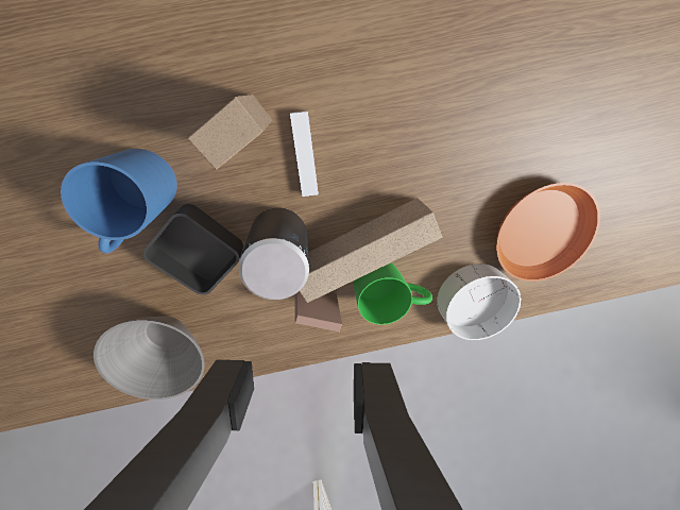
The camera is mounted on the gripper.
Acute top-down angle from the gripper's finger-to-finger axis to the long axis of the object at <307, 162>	84°
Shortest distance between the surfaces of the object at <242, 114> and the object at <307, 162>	2.2 cm
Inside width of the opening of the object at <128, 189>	7.2 cm
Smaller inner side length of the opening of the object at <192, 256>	7.5 cm
